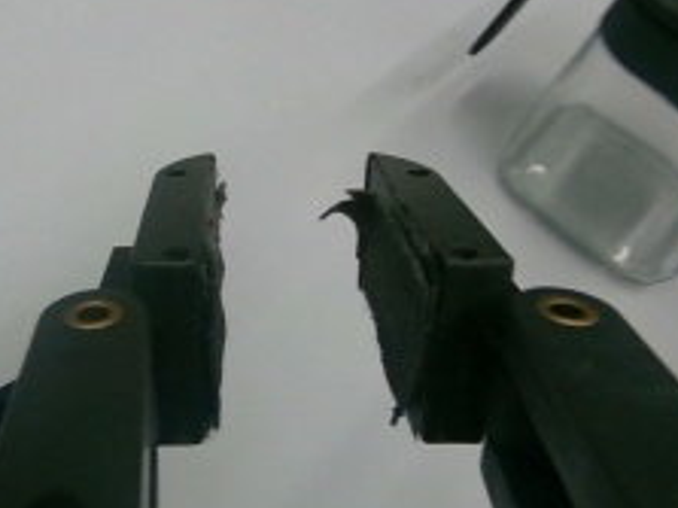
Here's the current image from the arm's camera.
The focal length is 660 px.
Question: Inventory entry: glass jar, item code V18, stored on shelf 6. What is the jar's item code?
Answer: It's V18.

Question: Tell me how far into the scene the spot at pixel 141,171 sits, measured from the camera. Answer in centimetres. Format: JSON
Answer: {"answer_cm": 20.9}

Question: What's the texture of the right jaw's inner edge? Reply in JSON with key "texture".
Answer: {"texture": "ragged and torn"}

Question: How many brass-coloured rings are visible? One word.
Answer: Two

Question: How far back from the lens is the spot at pixel 463,117 in centimetres? Format: JSON
Answer: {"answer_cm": 26.7}

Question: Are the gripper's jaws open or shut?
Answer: The gripper's jaws are open.

Question: By how much does the camera's distance to the jar seen at 667,117 exceed its distance to the spot at pixel 114,469 in centimetres? Format: JSON
Answer: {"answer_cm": 14.8}

